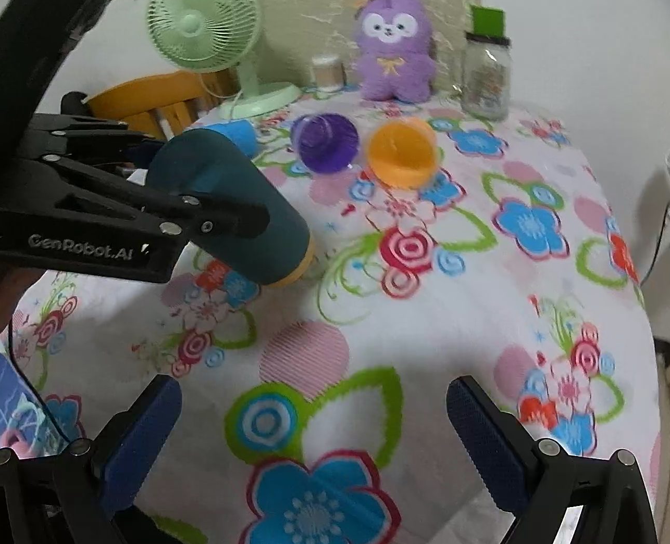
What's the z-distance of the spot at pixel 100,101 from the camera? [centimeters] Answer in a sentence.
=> In camera coordinates, the spot at pixel 100,101 has a depth of 73.2 cm.
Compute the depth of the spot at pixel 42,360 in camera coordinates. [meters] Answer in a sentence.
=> The range from the camera to the spot at pixel 42,360 is 0.221 m.
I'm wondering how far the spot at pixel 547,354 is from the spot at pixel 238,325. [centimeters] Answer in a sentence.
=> The spot at pixel 238,325 and the spot at pixel 547,354 sit about 22.5 cm from each other.
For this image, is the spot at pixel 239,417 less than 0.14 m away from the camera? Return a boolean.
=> False
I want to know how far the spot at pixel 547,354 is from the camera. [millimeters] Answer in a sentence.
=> Relative to the camera, the spot at pixel 547,354 sits at a depth of 181 mm.
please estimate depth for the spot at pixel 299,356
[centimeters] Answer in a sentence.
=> The camera is separated from the spot at pixel 299,356 by 20.7 cm.
